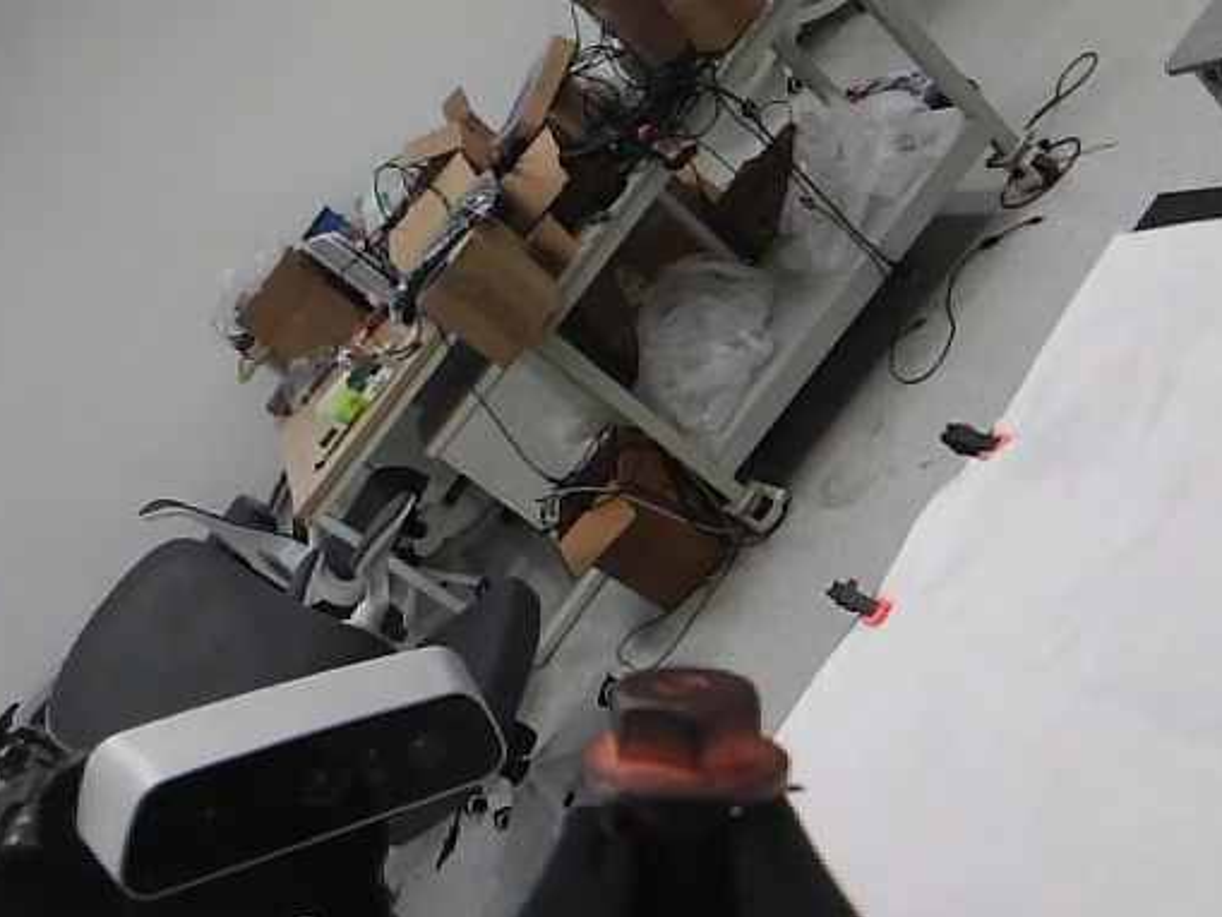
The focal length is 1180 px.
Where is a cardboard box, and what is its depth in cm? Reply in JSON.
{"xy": [495, 298], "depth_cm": 233.9}
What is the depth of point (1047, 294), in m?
2.306
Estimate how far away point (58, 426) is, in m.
3.626
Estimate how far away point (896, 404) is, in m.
2.523
